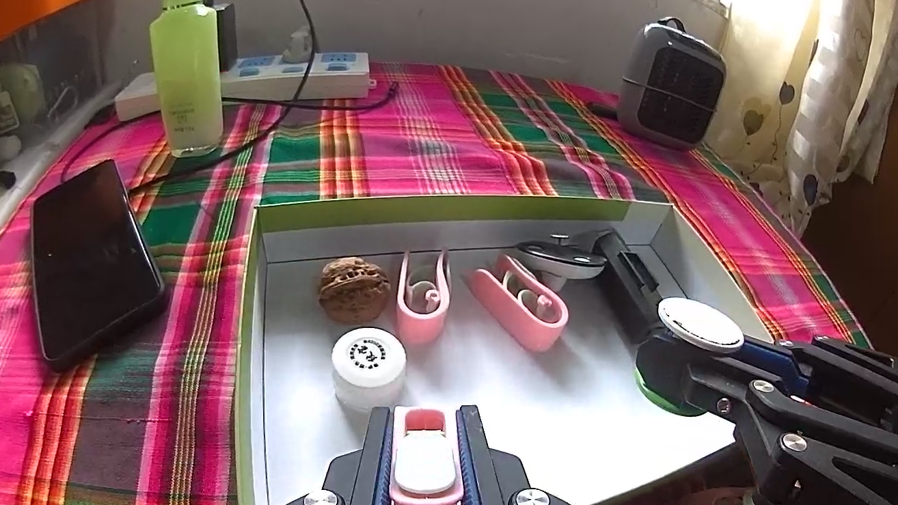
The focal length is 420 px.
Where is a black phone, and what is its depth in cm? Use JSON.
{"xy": [91, 258], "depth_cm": 17.5}
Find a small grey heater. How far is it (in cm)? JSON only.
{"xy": [673, 83], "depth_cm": 33.3}
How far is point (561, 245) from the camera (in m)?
0.221
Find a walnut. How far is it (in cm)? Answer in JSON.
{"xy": [352, 290], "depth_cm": 16.7}
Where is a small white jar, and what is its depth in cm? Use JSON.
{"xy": [368, 365], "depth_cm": 14.8}
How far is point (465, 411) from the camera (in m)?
0.114
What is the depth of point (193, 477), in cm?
13.0
